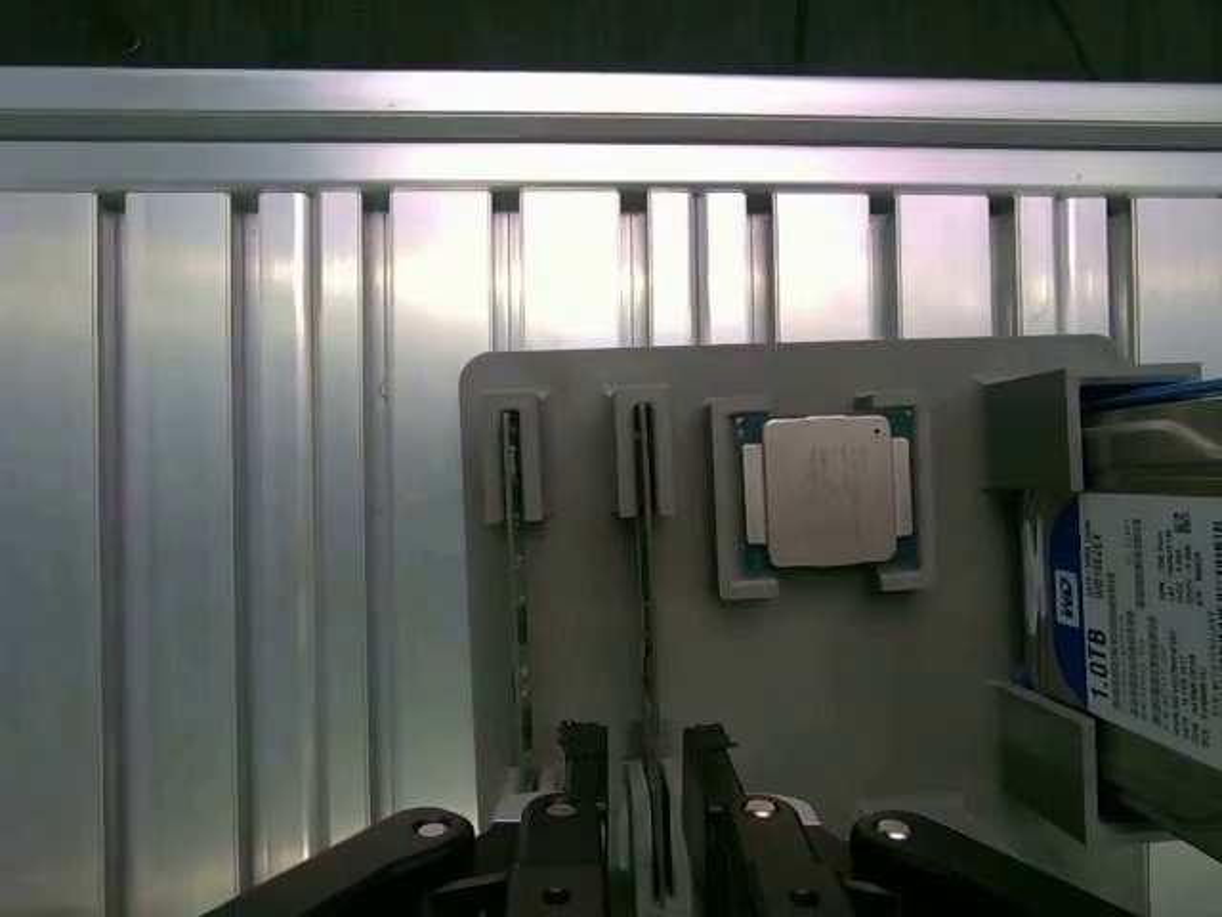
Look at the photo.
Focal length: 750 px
To move the grey plastic holder tray seen at x=846, y=679 off the picture by the shortest route, should it be slid left or right? Answer: Right
Suppose two copies of the square silver-lidded processor chip seen at x=829, y=478 slid sideways at the same speed in opposite directions. Which way, right or left, is the one that exits the photo last going? Answer: Left
Cropping away the half of the image without the square silver-lidded processor chip seen at x=829, y=478, which half would be kept, left or right? Answer: Right
